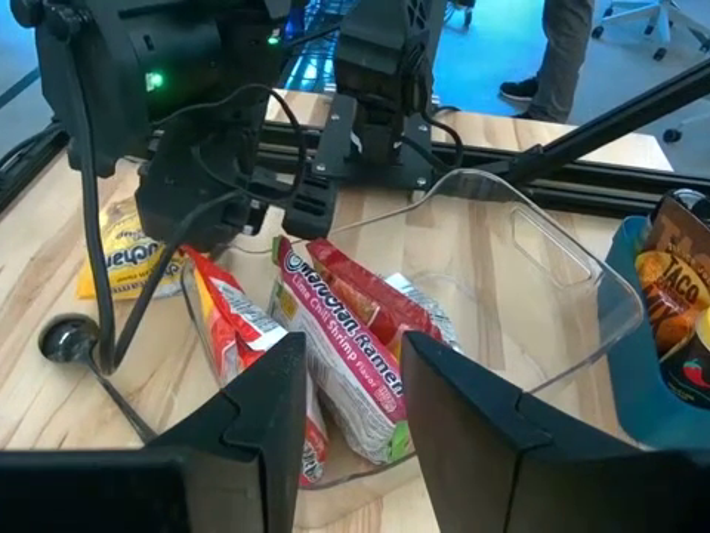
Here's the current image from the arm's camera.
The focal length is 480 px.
As the wrist camera sees it, which direction, right or left, brings the gripper toward contact with the yellow packet seen at (130, 250)? Left
Suppose a hand presses on the camera-view right side of the yellow packet seen at (130, 250) and shoves it sideways; will the yellow packet seen at (130, 250) go away from the gripper or toward the gripper? Away from the gripper
